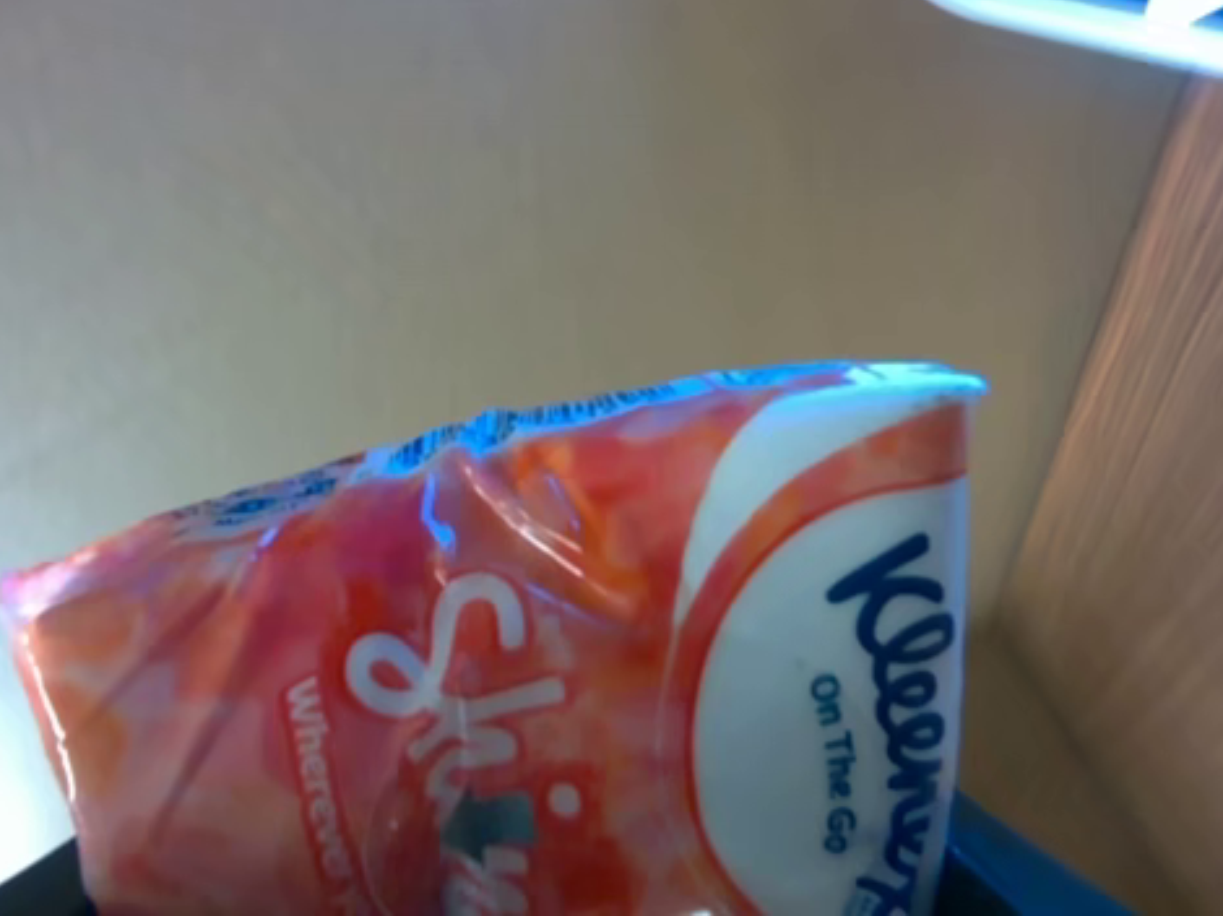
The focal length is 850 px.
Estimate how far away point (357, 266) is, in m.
0.200
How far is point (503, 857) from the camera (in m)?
0.064
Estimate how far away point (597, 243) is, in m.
0.222
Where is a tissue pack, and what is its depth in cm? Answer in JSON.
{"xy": [516, 659], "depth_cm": 6.3}
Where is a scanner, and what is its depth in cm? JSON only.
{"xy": [1138, 29], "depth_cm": 11.3}
